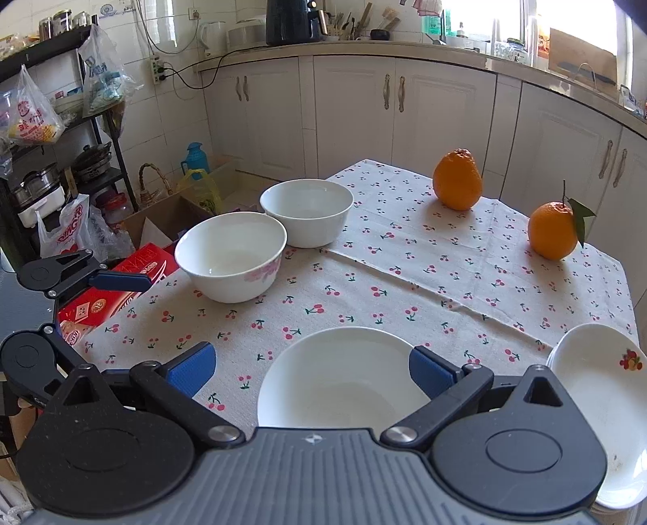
How far away does pixel (428, 80) sit from the point where this was shot? [m] Leave out the unit.
Answer: 0.840
Of pixel (170, 91) and pixel (507, 312), which lies nearer to the camera?
Answer: pixel (507, 312)
what depth is pixel (296, 106) at
[m] Leave out the unit.
Answer: 1.252
closest to cam between pixel (167, 69) and pixel (542, 446)?
Answer: pixel (542, 446)
